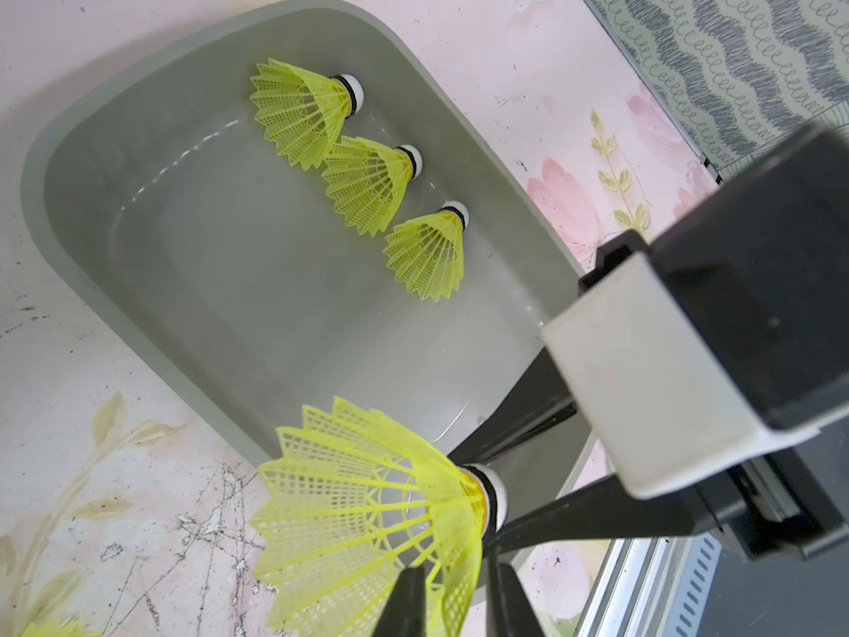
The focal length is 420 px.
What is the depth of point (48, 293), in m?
0.244
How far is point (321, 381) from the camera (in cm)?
29.9
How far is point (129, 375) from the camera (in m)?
0.254
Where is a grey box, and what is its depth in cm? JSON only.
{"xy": [32, 181], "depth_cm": 19.9}
